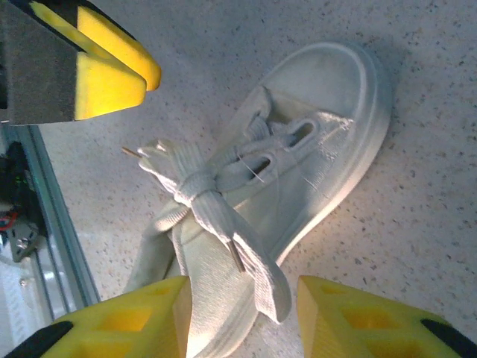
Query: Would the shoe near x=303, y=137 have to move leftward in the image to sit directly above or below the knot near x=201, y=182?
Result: yes
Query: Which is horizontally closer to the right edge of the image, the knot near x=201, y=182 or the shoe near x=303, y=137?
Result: the shoe
